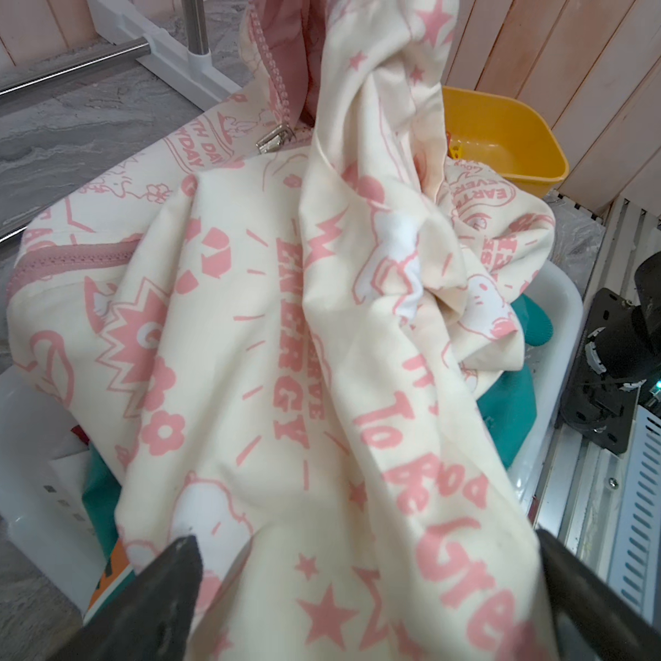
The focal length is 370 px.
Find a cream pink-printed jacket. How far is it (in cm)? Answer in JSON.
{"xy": [263, 318], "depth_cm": 12.2}
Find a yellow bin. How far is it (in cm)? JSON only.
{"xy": [498, 131], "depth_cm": 54.7}
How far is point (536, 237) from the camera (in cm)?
20.6
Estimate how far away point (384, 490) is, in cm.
8.1
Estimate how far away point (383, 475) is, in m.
0.082
